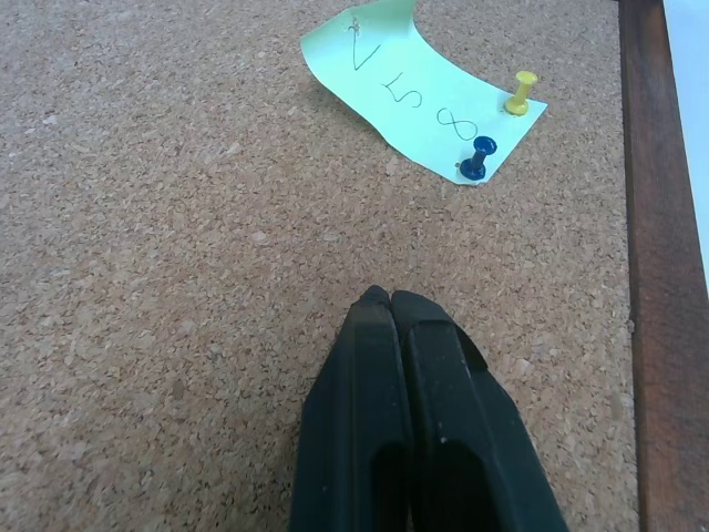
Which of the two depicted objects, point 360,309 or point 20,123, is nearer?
point 360,309

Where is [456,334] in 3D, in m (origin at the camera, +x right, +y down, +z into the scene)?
(0.018, 0.012, 0.078)

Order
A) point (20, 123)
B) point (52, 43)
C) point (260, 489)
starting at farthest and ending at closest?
point (52, 43) → point (20, 123) → point (260, 489)

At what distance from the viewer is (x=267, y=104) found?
0.148 m

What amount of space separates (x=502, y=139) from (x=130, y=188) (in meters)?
0.116

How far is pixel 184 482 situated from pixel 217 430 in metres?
0.011

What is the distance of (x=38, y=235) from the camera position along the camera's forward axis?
0.375 feet

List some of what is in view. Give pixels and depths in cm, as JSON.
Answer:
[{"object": "green note", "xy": [415, 84], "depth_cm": 15.6}, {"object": "blue pushpin", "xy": [478, 160], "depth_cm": 12.9}, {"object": "yellow pushpin", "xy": [520, 93], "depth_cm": 14.4}]

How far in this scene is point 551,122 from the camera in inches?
5.89

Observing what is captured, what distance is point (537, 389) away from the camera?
0.097 meters

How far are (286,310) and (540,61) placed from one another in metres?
0.143

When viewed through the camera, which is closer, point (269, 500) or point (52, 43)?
point (269, 500)

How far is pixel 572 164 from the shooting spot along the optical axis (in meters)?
0.138

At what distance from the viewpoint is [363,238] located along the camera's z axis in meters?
0.118

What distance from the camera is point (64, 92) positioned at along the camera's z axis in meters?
0.147

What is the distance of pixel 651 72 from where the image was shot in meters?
0.166

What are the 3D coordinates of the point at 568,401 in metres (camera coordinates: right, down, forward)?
(0.047, 0.030, 0.096)
